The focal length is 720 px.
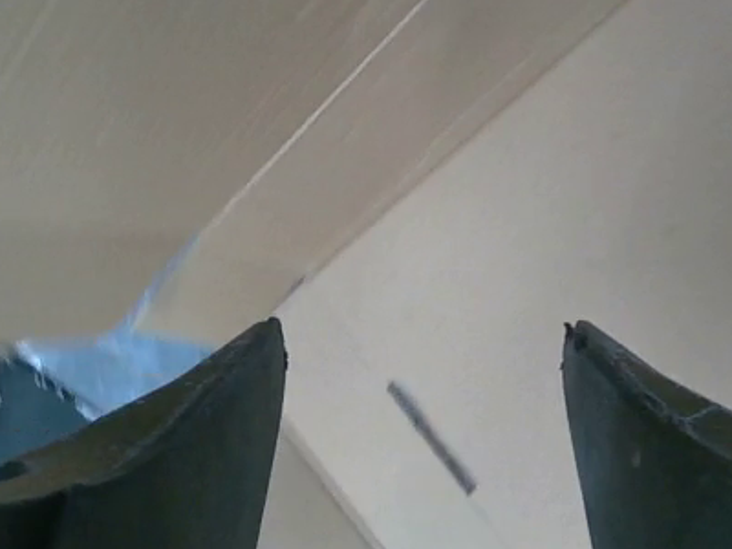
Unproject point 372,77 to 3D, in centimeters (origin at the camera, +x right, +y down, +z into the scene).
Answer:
(0.2, -6.4, 23.3)

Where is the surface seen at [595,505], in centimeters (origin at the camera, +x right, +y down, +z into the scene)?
(4.1, 4.1, 12.5)

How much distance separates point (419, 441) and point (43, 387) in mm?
243

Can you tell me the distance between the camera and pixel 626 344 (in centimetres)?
26.6

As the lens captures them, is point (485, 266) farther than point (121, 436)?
Yes

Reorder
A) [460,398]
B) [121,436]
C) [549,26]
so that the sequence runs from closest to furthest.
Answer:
[121,436], [549,26], [460,398]

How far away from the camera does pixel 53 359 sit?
16.90 inches

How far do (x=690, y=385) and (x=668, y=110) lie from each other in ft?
0.34

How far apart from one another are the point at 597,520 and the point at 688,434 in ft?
0.15

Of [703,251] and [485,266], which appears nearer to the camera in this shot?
[703,251]

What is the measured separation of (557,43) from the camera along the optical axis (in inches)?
9.69

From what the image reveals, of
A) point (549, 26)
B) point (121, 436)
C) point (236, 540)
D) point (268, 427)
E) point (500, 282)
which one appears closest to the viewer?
point (121, 436)

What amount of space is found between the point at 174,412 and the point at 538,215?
0.20 meters

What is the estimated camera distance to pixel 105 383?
413 millimetres

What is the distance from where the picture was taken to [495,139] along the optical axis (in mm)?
269

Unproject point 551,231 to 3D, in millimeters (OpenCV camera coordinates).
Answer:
(71, -16, 268)

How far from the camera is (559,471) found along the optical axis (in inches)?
11.57

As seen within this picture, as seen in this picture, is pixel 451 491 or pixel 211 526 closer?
pixel 211 526

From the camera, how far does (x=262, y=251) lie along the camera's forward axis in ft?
0.99

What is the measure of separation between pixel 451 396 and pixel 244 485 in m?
0.20

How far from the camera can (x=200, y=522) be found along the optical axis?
101mm

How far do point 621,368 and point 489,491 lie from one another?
0.22 m

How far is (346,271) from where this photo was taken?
0.32 m
